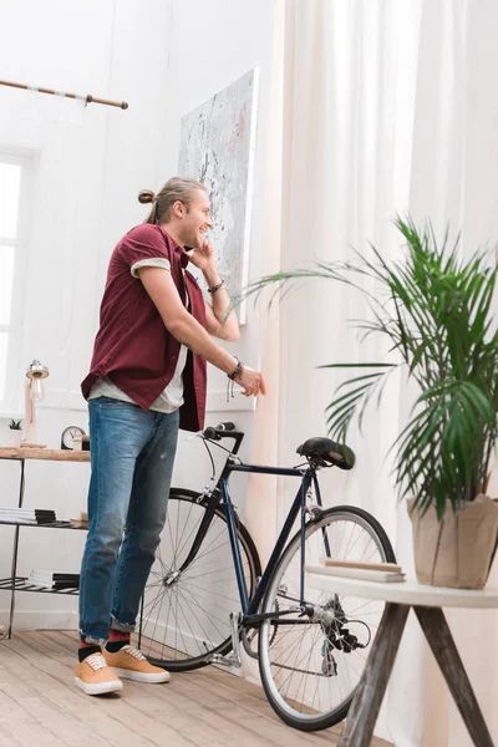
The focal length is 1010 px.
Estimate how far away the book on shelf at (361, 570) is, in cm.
178.6
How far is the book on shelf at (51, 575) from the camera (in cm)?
381.8
